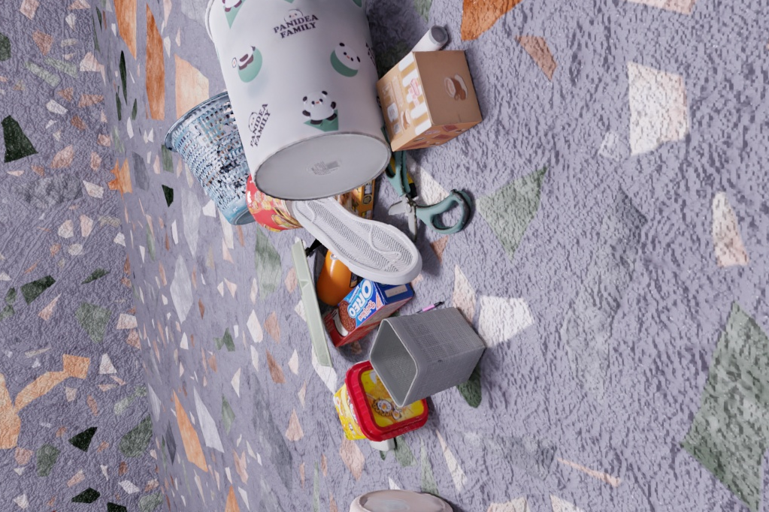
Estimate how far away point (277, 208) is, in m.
1.103
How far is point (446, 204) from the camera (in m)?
0.907
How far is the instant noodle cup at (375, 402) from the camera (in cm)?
104.4
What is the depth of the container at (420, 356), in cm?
89.8
